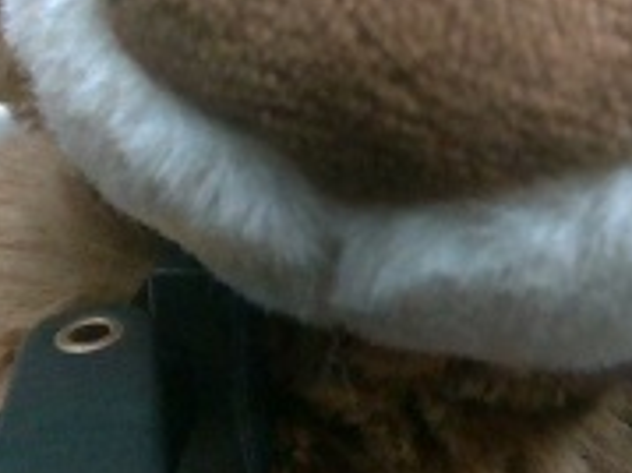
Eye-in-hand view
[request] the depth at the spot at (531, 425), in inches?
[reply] about 3.3 in
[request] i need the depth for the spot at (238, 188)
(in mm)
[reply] about 65 mm
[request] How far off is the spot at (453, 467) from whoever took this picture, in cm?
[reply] about 8.4 cm
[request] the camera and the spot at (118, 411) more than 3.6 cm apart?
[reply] yes
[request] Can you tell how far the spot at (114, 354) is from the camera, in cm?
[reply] about 7.3 cm
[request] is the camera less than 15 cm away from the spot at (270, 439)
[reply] yes
